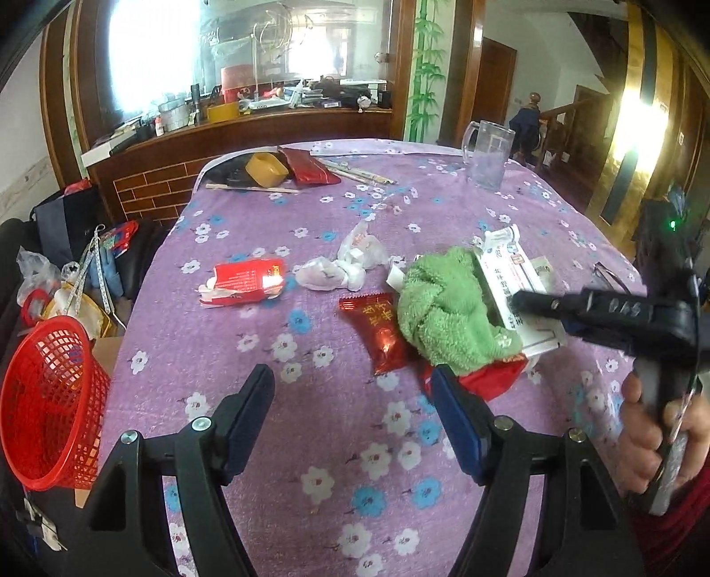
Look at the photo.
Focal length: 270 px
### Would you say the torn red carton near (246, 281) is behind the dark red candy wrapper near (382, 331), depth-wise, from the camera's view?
Yes

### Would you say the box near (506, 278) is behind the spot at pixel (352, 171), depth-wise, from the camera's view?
No

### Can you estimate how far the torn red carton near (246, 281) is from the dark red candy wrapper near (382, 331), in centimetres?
Approximately 14.6 cm

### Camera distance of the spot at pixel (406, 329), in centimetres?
Approximately 19.2 cm

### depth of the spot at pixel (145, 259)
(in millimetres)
Approximately 738 mm

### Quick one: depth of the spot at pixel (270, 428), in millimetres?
Approximately 181 mm

